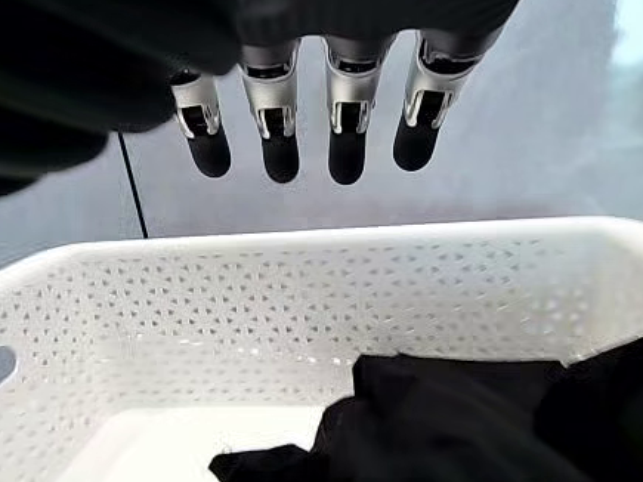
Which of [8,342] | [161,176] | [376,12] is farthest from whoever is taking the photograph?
[161,176]

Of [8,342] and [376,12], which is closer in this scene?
[376,12]

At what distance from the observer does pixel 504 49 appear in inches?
13.20

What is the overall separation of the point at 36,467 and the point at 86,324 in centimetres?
9.4

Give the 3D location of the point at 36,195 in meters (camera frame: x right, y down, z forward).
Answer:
(-0.285, -0.044, 0.466)

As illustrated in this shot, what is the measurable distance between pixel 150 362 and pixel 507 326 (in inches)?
9.66

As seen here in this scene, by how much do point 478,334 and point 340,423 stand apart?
0.18m

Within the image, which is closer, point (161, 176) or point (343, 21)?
point (343, 21)

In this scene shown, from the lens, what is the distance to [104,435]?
0.31 m

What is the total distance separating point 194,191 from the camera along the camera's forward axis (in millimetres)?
423

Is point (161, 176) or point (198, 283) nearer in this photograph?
point (198, 283)

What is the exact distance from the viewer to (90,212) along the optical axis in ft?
1.49

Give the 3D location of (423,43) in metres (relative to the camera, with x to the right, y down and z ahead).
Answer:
(0.022, -0.042, 0.105)

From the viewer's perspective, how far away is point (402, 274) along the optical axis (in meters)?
0.29

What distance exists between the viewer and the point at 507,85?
339 millimetres

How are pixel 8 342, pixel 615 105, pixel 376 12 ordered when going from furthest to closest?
1. pixel 615 105
2. pixel 8 342
3. pixel 376 12

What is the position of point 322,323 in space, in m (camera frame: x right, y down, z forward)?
(0.001, 0.054, 0.303)

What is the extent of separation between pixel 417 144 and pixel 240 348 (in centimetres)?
21.2

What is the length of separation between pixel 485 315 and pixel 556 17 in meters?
0.20

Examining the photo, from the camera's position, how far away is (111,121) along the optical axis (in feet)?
0.18

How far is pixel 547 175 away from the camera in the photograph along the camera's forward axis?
1.138ft

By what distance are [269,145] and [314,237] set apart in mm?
116

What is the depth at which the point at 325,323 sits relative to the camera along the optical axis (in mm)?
303
